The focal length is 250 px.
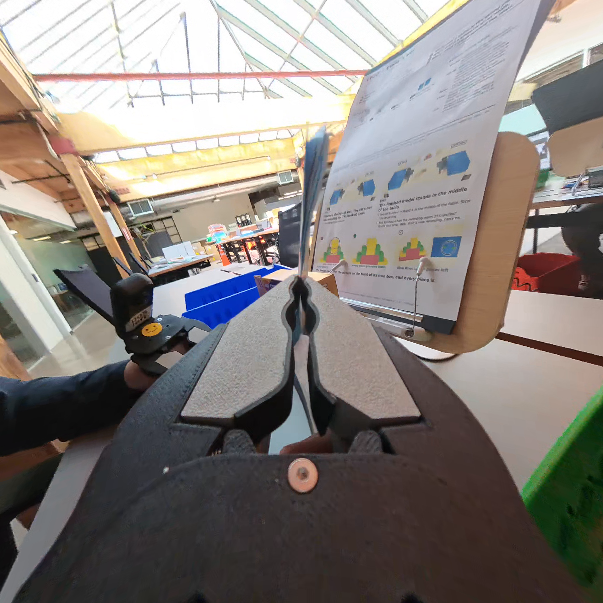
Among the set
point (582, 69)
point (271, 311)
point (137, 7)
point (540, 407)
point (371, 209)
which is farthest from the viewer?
point (137, 7)

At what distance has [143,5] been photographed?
409.1 centimetres

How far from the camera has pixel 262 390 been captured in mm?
71

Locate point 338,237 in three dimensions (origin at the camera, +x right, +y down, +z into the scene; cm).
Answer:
(6.5, -11.4, 45.0)

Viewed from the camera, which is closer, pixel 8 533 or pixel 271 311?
pixel 271 311

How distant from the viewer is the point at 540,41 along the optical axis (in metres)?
4.30

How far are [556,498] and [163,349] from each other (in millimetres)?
374

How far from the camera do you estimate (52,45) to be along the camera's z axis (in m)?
3.75

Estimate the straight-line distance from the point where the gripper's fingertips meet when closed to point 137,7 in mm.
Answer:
6622

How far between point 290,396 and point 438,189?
12.81 inches

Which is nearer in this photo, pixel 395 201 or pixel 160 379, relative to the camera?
pixel 160 379

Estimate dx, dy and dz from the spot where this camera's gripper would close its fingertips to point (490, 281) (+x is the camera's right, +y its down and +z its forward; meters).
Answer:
(0.189, -0.006, 0.100)

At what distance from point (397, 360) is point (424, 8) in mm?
7815

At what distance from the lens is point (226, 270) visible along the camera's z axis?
1899 millimetres

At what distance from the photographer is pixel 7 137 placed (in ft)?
12.49

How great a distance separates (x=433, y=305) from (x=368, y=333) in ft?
0.79

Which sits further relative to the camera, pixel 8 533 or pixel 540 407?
pixel 8 533

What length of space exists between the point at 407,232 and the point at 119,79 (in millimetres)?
5800

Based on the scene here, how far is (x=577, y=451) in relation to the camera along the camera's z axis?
4.80 inches

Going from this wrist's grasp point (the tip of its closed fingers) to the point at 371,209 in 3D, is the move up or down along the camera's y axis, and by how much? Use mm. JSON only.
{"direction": "up", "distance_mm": 128}

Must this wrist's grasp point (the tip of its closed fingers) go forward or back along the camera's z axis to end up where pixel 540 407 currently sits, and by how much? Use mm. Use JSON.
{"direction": "forward", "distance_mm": 95}

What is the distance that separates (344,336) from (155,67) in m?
7.26

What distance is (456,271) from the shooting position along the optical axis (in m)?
0.28

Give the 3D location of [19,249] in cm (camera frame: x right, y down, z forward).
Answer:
(-451.8, -82.9, 406.0)

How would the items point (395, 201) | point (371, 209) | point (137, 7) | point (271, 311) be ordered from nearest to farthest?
point (271, 311), point (395, 201), point (371, 209), point (137, 7)

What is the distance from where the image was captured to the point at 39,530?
262mm

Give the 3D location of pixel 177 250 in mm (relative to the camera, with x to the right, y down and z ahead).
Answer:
(-1977, -815, 4038)
